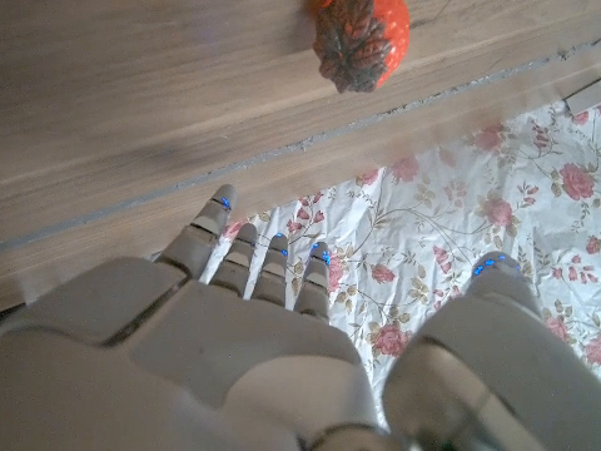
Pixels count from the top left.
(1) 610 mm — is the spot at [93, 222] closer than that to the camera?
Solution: Yes
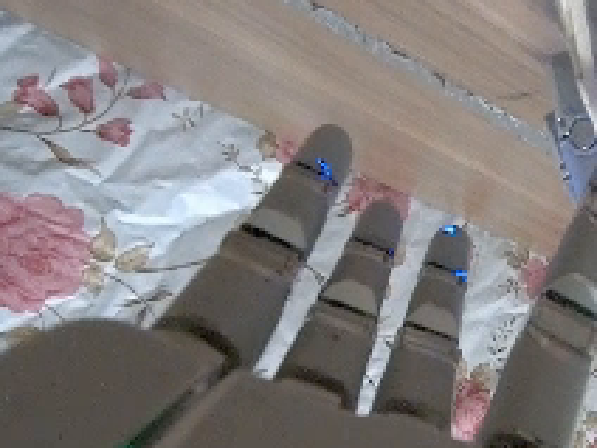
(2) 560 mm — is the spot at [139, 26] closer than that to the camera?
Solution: Yes
